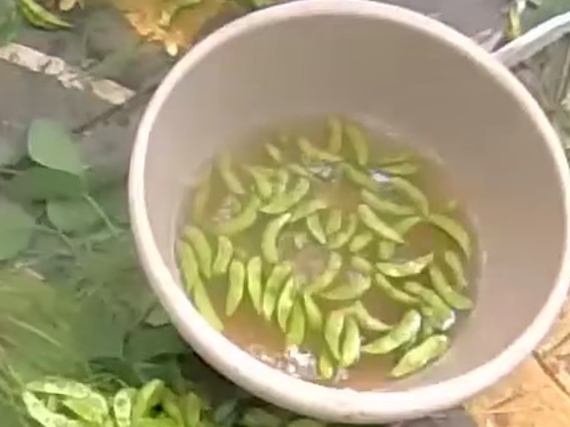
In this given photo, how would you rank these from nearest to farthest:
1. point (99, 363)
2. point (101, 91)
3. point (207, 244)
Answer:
point (99, 363)
point (207, 244)
point (101, 91)

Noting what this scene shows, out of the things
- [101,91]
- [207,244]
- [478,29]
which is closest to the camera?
[207,244]

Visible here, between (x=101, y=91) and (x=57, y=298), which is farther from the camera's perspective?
(x=101, y=91)

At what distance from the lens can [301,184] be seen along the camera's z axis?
0.81 meters

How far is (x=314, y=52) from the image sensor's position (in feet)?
2.41

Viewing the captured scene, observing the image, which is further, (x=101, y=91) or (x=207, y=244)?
(x=101, y=91)

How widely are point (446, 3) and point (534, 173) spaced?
333mm

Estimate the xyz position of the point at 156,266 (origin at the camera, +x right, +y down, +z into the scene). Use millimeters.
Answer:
(-94, 39, 632)

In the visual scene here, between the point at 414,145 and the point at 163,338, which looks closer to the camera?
the point at 163,338

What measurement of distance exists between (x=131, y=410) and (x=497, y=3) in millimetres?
602

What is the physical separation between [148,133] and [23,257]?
181 millimetres

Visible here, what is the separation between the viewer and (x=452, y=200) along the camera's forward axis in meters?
0.80

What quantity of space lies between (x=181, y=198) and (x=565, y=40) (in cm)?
46.1

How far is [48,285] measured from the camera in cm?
74.2

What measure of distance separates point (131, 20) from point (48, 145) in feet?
0.58

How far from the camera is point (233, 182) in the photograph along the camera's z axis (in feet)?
2.61

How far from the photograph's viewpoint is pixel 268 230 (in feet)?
2.57

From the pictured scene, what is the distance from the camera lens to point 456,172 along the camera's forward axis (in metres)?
0.79

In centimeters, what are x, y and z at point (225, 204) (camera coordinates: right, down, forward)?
(-5.3, -0.8, 78.7)

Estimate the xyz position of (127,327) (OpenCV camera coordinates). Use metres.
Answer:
(-0.132, 0.096, 0.722)

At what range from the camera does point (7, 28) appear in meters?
0.88

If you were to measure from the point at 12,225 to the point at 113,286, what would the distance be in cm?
11.5

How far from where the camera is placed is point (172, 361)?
2.345ft
